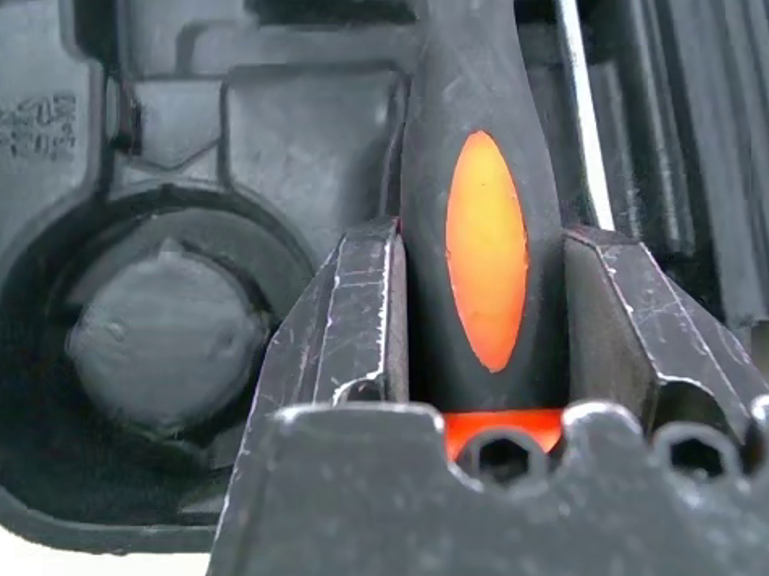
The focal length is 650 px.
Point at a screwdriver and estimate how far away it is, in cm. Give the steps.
Pixel: (482, 229)
Edges: (406, 127), (540, 122)
Apparent size = sqrt((540 - 406)^2 + (127 - 122)^2) = 134 px
True size ≈ 1.9 cm
Distance from the camera = focal length * true size / apparent size = 650 * 1.9 / 134 = 9.2 cm
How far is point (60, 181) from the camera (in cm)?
11.4
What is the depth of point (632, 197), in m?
0.132
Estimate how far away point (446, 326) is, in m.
0.083
